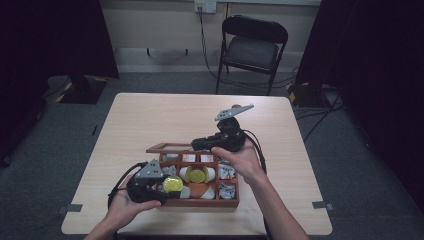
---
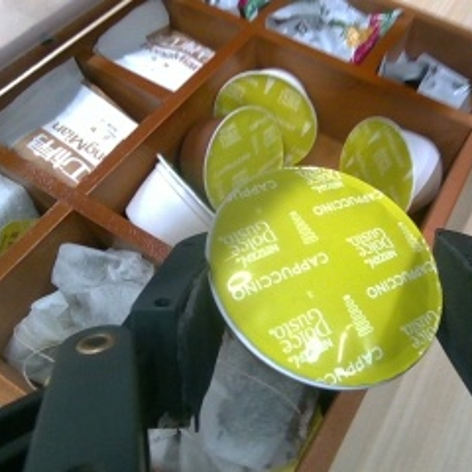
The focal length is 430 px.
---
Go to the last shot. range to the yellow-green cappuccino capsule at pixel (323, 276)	8.7 cm
